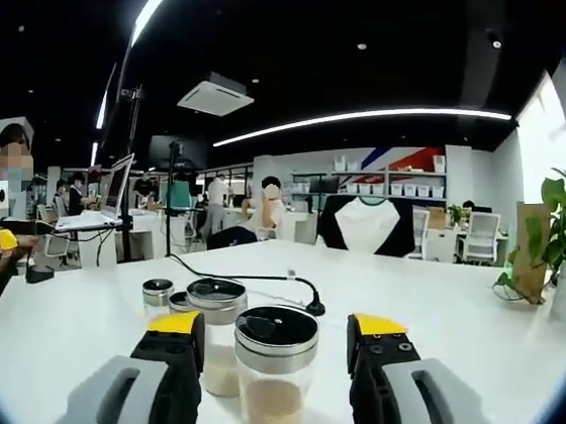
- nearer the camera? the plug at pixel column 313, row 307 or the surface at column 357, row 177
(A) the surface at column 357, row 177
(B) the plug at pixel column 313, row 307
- B
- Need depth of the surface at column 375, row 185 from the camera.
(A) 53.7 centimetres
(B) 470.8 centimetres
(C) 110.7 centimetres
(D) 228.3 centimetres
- B
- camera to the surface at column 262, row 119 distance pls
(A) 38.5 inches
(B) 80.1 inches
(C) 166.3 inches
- C
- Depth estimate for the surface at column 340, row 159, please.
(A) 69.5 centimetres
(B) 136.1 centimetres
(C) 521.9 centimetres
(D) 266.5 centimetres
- C
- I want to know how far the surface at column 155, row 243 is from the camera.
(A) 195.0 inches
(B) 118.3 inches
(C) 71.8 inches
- C
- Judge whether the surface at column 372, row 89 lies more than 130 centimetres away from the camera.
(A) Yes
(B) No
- A
